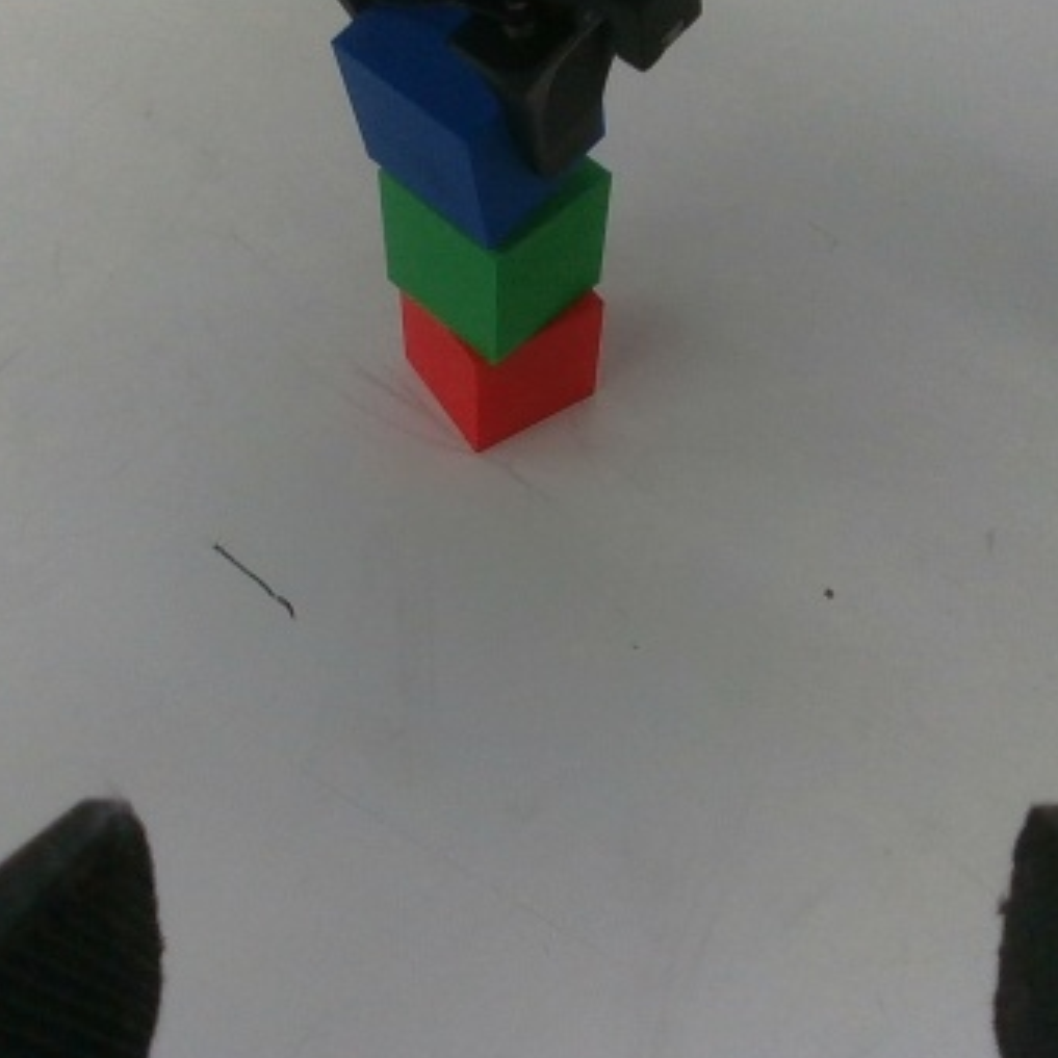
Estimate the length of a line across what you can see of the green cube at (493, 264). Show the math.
True size ≈ 6.7 cm
Opposite edges: (389, 271), (601, 258)
Size in the image = √((601 - 389)² + (271 - 258)²) = 212 px
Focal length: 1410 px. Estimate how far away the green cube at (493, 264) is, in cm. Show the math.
Depth = focal length · true size / size in the image = 1410 · 6.7 / 212 = 44.6 cm
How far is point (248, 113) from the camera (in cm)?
56.0
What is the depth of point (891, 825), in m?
0.417
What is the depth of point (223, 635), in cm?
44.3
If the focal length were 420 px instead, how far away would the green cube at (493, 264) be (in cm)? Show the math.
Depth = focal length · true size / size in the image = 420 · 6.7 / 212 = 13.3 cm
